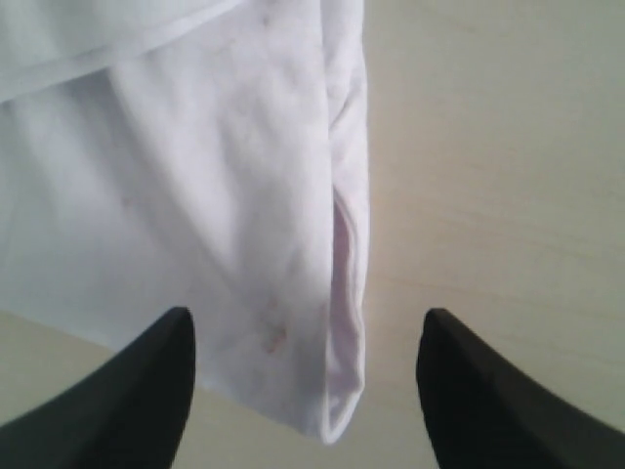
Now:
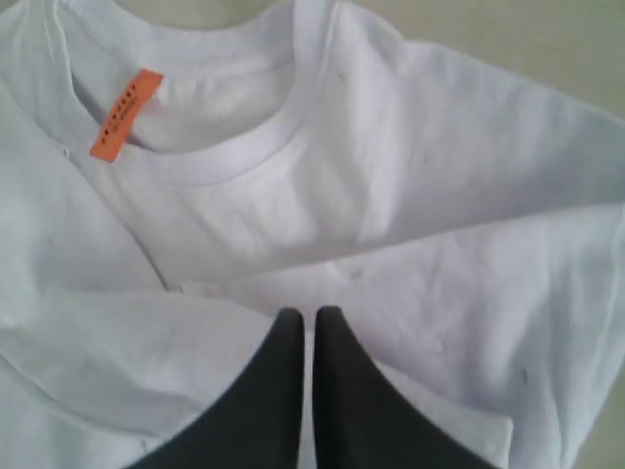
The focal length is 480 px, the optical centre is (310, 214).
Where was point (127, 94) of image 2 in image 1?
out of view
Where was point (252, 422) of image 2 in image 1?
on the gripper
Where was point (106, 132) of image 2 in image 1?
out of view
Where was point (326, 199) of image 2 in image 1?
out of view
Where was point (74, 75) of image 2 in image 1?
out of view
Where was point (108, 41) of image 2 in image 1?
out of view
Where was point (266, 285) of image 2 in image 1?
out of view
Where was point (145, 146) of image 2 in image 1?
out of view
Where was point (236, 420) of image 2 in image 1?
on the gripper
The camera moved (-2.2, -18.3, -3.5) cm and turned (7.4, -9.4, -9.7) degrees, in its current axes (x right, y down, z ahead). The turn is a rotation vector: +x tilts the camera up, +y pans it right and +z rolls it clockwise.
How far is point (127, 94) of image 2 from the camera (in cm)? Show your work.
Same point in image 1: out of view, so can't triangulate
Estimated depth ≈ 25.3 cm
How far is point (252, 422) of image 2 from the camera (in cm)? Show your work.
Same point in image 1: it moves with the camera, so can't triangulate
Estimated depth ≈ 6.9 cm
